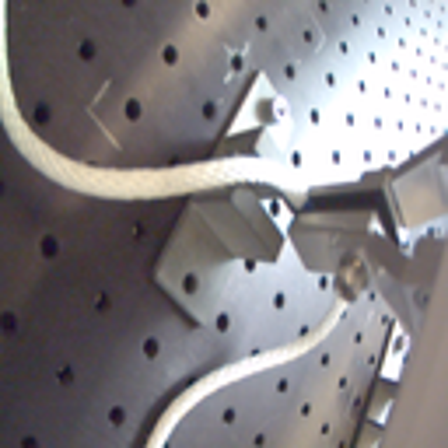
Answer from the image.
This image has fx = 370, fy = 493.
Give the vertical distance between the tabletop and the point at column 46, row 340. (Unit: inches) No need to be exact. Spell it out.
zero inches
